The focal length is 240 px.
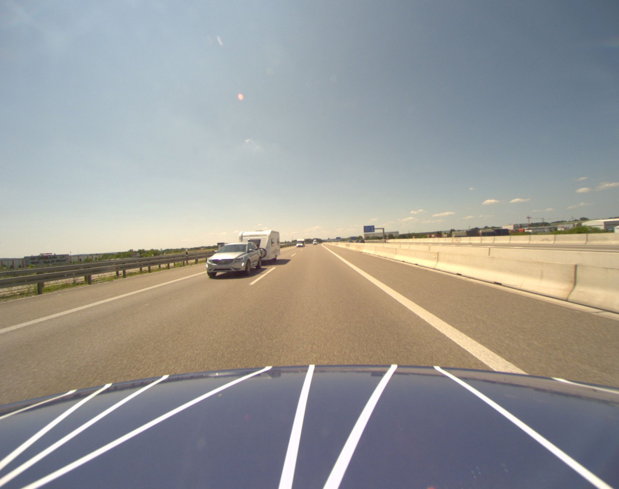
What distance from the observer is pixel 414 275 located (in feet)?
34.5

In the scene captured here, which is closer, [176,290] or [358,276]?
[176,290]

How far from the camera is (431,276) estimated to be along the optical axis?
10.1 metres

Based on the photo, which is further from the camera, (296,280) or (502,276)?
(296,280)

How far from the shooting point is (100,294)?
9.16m

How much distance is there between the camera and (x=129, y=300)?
25.6ft

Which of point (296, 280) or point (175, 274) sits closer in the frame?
point (296, 280)

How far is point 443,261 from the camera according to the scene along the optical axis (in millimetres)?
10676

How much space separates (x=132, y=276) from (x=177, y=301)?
9.99m

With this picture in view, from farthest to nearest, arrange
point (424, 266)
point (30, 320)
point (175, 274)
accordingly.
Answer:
1. point (175, 274)
2. point (424, 266)
3. point (30, 320)

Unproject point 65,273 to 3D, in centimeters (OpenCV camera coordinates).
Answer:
(-1209, 145, 1224)

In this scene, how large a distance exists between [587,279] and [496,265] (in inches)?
100

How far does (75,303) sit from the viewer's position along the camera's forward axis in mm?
7803

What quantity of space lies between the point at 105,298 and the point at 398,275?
11.1 meters

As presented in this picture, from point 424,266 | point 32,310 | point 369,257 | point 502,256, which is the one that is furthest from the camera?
point 369,257

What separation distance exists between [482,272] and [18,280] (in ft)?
59.2

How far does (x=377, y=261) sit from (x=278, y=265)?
23.3 ft

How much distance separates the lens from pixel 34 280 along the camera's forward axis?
8.93m

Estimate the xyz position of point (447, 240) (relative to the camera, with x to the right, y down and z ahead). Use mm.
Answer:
(32145, -988, 56354)

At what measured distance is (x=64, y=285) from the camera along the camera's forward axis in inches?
431

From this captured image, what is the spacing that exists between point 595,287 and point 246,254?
11.5 m

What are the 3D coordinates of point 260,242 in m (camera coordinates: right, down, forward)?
(-3.50, -0.15, 17.33)

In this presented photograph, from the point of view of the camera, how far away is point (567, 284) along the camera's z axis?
5297mm
